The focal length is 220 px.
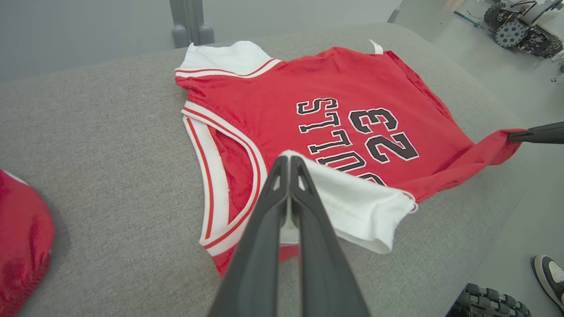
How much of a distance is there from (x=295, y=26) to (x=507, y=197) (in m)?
0.770

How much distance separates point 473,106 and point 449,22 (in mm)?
2057

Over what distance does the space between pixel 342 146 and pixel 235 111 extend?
14.4 centimetres

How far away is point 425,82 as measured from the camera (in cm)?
43.3

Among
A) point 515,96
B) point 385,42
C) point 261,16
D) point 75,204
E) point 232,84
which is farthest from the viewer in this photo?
point 515,96

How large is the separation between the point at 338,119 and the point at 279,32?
61.2 cm

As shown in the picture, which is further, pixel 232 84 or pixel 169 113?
pixel 232 84

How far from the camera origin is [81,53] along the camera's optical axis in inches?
19.96

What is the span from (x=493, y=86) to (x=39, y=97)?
207.5cm

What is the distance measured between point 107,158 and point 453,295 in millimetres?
411

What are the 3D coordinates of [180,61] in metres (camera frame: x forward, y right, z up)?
(0.321, -0.151, 0.135)

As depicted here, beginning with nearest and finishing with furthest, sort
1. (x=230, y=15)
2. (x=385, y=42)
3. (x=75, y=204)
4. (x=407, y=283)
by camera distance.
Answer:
(x=75, y=204), (x=407, y=283), (x=385, y=42), (x=230, y=15)

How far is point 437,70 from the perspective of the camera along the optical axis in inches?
19.14

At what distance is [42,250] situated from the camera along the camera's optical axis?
0.146 meters

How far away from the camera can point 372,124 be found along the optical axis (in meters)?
0.314

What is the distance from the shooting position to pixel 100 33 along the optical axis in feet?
1.635

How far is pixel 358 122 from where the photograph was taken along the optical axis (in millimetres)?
309

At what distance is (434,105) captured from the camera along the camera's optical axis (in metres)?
0.375

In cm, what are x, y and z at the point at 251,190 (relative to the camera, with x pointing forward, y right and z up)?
(22.3, -3.1, -4.0)

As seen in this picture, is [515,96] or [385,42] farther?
[515,96]

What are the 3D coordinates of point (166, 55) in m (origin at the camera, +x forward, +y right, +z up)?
(0.327, -0.175, 0.148)

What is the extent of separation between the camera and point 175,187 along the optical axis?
0.698ft
